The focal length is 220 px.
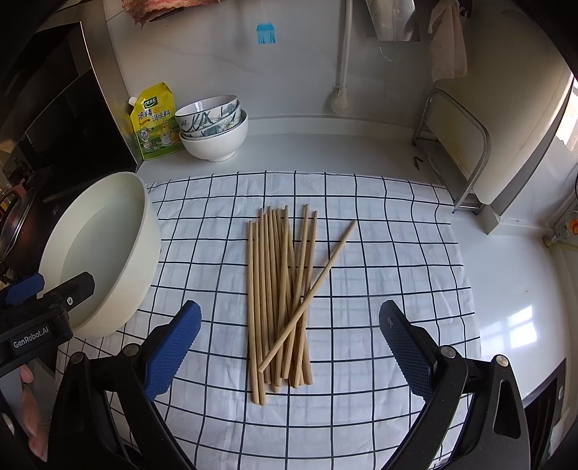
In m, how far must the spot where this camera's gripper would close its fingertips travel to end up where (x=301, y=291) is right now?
0.133

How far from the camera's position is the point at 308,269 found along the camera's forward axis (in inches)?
10.65

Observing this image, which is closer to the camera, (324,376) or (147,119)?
(324,376)

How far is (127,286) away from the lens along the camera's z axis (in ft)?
0.675

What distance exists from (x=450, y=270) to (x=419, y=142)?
314mm

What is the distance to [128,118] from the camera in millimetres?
350

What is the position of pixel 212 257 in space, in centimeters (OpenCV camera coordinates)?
(-10.6, 1.5, 29.2)

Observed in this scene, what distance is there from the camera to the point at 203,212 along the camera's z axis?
13.09 inches

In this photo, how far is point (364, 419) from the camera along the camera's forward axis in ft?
0.592

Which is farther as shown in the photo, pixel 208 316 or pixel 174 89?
pixel 174 89

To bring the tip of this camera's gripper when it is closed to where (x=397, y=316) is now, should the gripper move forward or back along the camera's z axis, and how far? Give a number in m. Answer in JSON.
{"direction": "back", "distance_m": 0.041}

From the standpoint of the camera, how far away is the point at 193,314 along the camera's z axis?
0.100 meters

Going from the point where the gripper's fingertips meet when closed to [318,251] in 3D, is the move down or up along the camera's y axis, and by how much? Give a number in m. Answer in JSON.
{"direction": "up", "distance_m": 0.030}

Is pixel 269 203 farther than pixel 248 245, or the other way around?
pixel 269 203

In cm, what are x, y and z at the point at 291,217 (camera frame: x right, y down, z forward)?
(0.2, -4.3, 32.3)

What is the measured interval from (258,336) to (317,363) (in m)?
0.073

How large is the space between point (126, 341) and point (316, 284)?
0.274 m

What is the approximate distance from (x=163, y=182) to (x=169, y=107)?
18.2 cm

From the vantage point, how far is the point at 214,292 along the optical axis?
26.5 cm

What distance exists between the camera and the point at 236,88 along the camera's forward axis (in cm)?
36.3

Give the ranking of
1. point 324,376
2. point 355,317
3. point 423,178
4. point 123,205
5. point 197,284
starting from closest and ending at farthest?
point 324,376, point 355,317, point 197,284, point 123,205, point 423,178

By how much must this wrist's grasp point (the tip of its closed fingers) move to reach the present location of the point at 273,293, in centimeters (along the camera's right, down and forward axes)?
(-2.1, 1.9, 13.1)

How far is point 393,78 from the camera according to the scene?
318 mm

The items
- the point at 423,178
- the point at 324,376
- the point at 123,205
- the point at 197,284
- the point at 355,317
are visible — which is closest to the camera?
the point at 324,376

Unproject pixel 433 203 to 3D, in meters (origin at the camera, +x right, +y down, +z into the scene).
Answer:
(0.230, -0.070, 0.298)

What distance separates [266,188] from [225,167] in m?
0.118

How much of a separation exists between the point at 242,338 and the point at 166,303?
11.7cm
